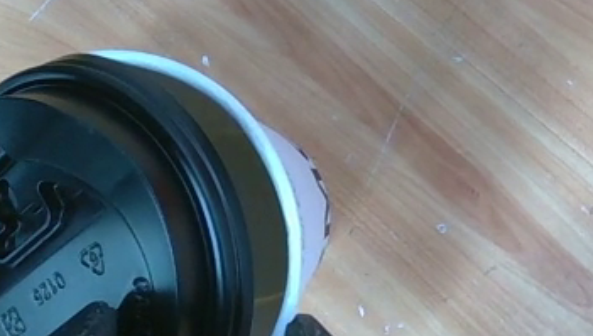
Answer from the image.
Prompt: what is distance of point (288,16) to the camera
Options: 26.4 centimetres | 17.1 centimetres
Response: 26.4 centimetres

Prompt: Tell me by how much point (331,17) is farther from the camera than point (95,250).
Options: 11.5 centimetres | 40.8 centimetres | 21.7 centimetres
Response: 11.5 centimetres

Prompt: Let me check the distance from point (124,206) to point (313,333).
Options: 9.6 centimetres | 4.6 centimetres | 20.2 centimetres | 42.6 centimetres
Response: 4.6 centimetres

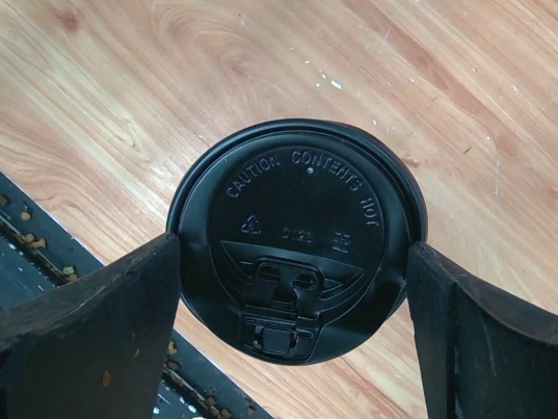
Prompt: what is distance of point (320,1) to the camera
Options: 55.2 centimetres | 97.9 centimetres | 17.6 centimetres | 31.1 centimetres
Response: 31.1 centimetres

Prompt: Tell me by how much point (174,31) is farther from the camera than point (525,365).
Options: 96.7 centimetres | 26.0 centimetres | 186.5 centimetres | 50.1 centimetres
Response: 26.0 centimetres

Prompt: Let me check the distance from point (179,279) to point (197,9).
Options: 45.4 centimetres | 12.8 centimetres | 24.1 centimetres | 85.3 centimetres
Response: 24.1 centimetres

